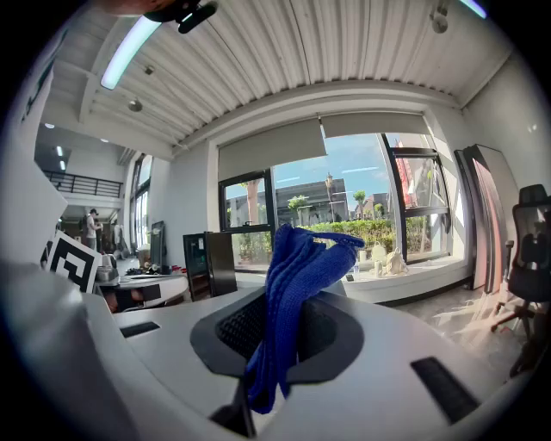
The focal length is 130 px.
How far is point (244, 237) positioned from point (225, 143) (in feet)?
5.510

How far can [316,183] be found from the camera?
1718mm

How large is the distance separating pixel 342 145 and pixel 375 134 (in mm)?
560

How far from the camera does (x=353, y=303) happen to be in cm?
7.0

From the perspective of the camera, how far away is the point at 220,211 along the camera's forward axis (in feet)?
6.775

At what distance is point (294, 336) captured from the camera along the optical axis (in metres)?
0.078

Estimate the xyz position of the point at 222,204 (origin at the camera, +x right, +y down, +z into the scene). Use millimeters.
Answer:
(-966, -318, 2073)

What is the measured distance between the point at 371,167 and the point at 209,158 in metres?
2.454

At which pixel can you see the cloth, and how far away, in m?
(293, 283), 0.084 m

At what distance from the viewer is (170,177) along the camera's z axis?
220.7 cm

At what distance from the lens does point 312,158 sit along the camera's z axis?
1556mm

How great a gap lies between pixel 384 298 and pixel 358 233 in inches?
33.40

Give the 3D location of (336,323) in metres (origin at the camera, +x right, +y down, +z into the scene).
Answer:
(0.029, 0.052, 0.055)

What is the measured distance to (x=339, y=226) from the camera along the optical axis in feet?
5.377

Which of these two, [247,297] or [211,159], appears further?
[211,159]

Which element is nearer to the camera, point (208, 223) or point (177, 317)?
point (177, 317)

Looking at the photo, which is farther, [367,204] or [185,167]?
[185,167]

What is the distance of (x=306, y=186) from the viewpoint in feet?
5.766
